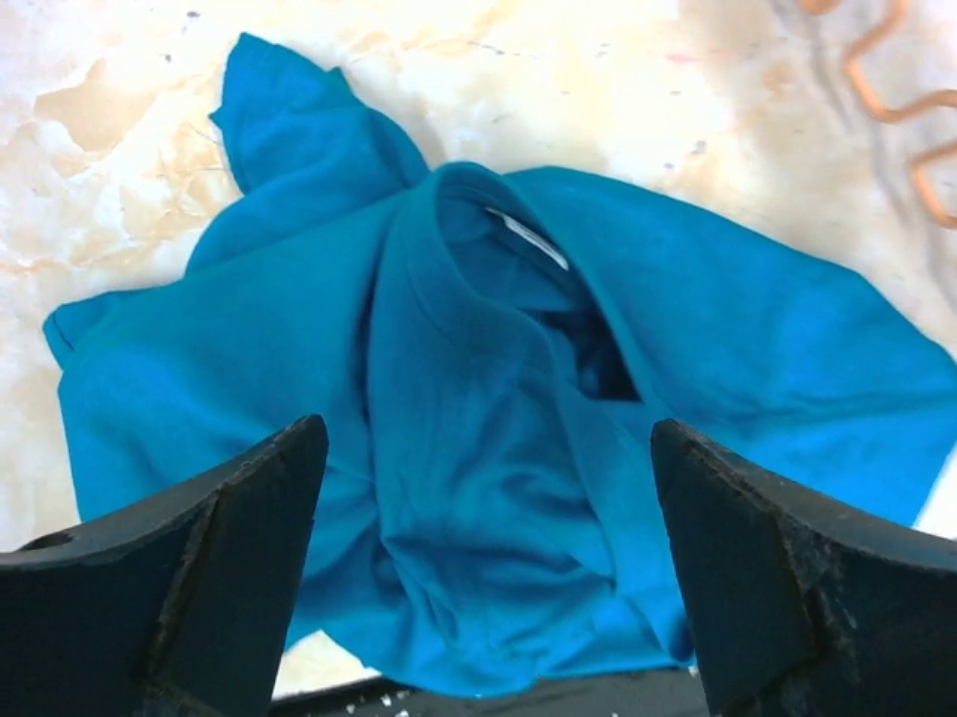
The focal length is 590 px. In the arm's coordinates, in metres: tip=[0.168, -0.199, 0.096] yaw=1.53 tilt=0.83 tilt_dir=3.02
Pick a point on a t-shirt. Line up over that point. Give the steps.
T-shirt: pixel (489, 332)
Spot straight below the gripper: (484, 420)
Offset right in the image ≈ 0.002 m
Offset up in the image ≈ 0.026 m
Image right, in the arm's axes = (cos(yaw), sin(yaw)) = (cos(1.53), sin(1.53)) = (0.041, 0.999)
Image up, in the arm's axes = (-sin(yaw), cos(yaw)) = (-0.999, 0.041)
Move = offset right · image right + offset up · image up = 0.002 · (0.041, 0.999) + 0.026 · (-0.999, 0.041) = (-0.026, 0.003) m
Goal = tip + move = (0.168, -0.199) + (-0.026, 0.003) = (0.142, -0.196) m
Length of the move = √((-0.026)² + 0.003²) = 0.026 m
Lined up already (within 0.02 m)? 0.026 ≥ 0.02, so no
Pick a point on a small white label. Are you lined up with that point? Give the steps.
Small white label: pixel (540, 242)
Spot straight below the gripper: (484, 420)
Offset right in the image ≈ 0.021 m
Offset up in the image ≈ 0.057 m
Image right, in the arm's axes = (cos(yaw), sin(yaw)) = (cos(1.53), sin(1.53)) = (0.041, 0.999)
Image up, in the arm's axes = (-sin(yaw), cos(yaw)) = (-0.999, 0.041)
Move = offset right · image right + offset up · image up = 0.021 · (0.041, 0.999) + 0.057 · (-0.999, 0.041) = (-0.056, 0.023) m
Goal = tip + move = (0.168, -0.199) + (-0.056, 0.023) = (0.112, -0.176) m
Length of the move = √((-0.056)² + 0.023²) = 0.061 m
Lined up (within 0.02 m)? 0.061 ≥ 0.02, so no
